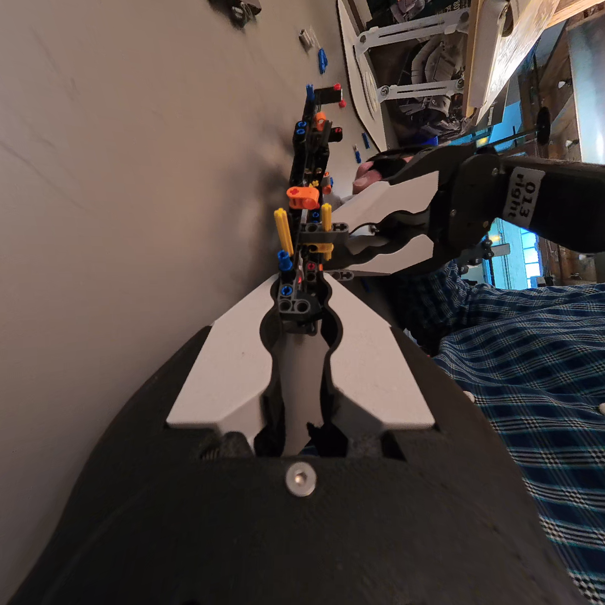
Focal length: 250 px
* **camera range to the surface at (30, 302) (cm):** 7
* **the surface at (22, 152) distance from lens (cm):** 7
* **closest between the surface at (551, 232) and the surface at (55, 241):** surface at (55, 241)
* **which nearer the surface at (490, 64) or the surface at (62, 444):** surface at (62, 444)
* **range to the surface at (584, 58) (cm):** 321
